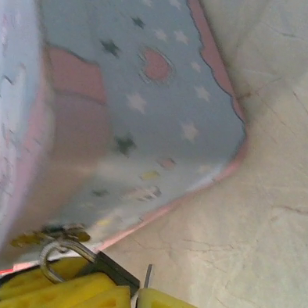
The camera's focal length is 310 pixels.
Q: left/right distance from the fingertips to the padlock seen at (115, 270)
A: Left: 0.9cm.
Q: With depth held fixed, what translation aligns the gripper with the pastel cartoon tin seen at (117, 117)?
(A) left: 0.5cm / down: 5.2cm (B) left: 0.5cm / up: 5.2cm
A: (B) left: 0.5cm / up: 5.2cm
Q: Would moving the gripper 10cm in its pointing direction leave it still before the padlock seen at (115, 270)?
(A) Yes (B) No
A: (B) No
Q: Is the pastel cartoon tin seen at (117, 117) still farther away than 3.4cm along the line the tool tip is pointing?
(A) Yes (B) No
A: (B) No
